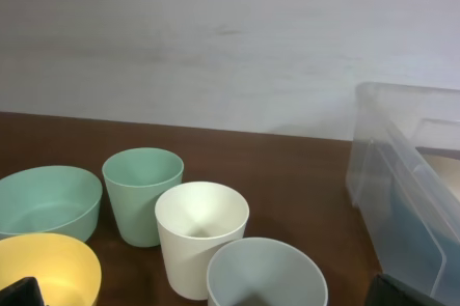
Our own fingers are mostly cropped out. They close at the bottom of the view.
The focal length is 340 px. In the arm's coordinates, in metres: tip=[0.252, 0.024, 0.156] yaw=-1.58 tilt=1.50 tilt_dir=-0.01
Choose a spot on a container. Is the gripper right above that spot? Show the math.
Container: at (43, 200)
Spot straight below the gripper: below the picture
Offset right in the picture ≈ -0.187 m
Offset up in the picture ≈ 0.261 m
Picture right, in the arm's axes = (cos(yaw), sin(yaw)) = (cos(-1.58), sin(-1.58)) = (-0.009, -1.000)
Picture up, in the arm's axes = (-sin(yaw), cos(yaw)) = (1.000, -0.009)
Move = offset right * picture right + offset up * picture up = -0.187 * (-0.009, -1.000) + 0.261 * (1.000, -0.009) = (0.263, 0.185) m
Goal = tip + move = (0.252, 0.024) + (0.263, 0.185) = (0.515, 0.209) m
Distance to move = sqrt(0.263^2 + 0.185^2) = 0.322 m
Lined up (within 0.02 m)? 0.322 >= 0.02, so no
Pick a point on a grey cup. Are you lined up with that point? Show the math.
Grey cup: at (266, 281)
Spot straight below the gripper: below the picture
Offset right in the picture ≈ 0.051 m
Offset up in the picture ≈ 0.118 m
Picture right, in the arm's axes = (cos(yaw), sin(yaw)) = (cos(-1.58), sin(-1.58)) = (-0.009, -1.000)
Picture up, in the arm's axes = (-sin(yaw), cos(yaw)) = (1.000, -0.009)
Move = offset right * picture right + offset up * picture up = 0.051 * (-0.009, -1.000) + 0.118 * (1.000, -0.009) = (0.118, -0.052) m
Goal = tip + move = (0.252, 0.024) + (0.118, -0.052) = (0.370, -0.028) m
Distance to move = sqrt(0.118^2 + (-0.052)^2) = 0.129 m
Lined up (within 0.02 m)? 0.129 >= 0.02, so no
